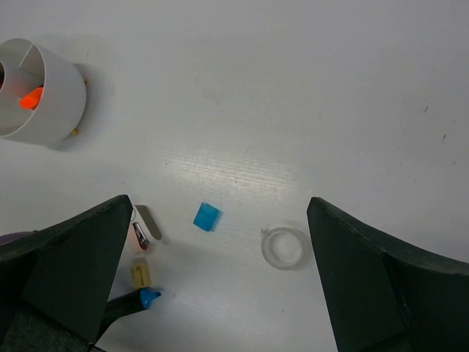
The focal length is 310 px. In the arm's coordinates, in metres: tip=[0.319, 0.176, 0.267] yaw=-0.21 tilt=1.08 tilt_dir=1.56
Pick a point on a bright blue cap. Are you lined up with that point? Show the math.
Bright blue cap: at (149, 295)
Where the gripper would land if lowered straight down: (296, 214)
Error right in the picture ≈ -0.196 m
Error up in the picture ≈ -0.108 m
Picture right, in the arm's axes = (cos(yaw), sin(yaw)) = (cos(-0.21), sin(-0.21)) = (0.978, -0.208)
Picture up, in the arm's axes = (-sin(yaw), cos(yaw)) = (0.208, 0.978)
Move = error right * picture right + error up * picture up = -0.196 * (0.978, -0.208) + (-0.108) * (0.208, 0.978) = (-0.214, -0.065) m
Target = tip + move = (0.319, 0.176) + (-0.214, -0.065) = (0.105, 0.111) m
Length of the move = sqrt((-0.214)^2 + (-0.065)^2) = 0.224 m
Lined up (within 0.02 m)? 0.224 >= 0.02, so no
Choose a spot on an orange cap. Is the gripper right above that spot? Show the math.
Orange cap: at (29, 101)
Where the gripper would land if lowered straight down: (296, 214)
Error right in the picture ≈ -0.324 m
Error up in the picture ≈ 0.144 m
Picture right, in the arm's axes = (cos(yaw), sin(yaw)) = (cos(-0.21), sin(-0.21)) = (0.978, -0.208)
Picture up, in the arm's axes = (-sin(yaw), cos(yaw)) = (0.208, 0.978)
Move = error right * picture right + error up * picture up = -0.324 * (0.978, -0.208) + 0.144 * (0.208, 0.978) = (-0.287, 0.208) m
Target = tip + move = (0.319, 0.176) + (-0.287, 0.208) = (0.032, 0.384) m
Length of the move = sqrt((-0.287)^2 + 0.208^2) = 0.354 m
Lined up (within 0.02 m)? 0.354 >= 0.02, so no
